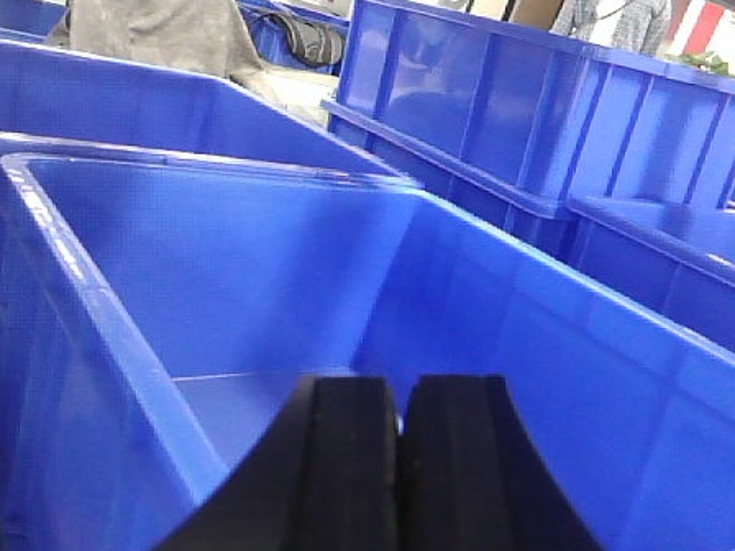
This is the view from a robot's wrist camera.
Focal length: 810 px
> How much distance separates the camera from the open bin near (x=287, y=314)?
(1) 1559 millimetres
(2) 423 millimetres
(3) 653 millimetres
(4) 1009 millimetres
3
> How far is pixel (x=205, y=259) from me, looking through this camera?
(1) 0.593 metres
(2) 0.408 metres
1
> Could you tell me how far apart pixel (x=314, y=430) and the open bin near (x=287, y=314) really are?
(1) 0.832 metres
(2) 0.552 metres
2
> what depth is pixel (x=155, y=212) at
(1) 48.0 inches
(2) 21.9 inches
2
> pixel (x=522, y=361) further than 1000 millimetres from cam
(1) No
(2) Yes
1
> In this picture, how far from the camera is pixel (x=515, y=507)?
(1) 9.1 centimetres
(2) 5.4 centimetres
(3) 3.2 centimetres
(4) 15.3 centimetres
1
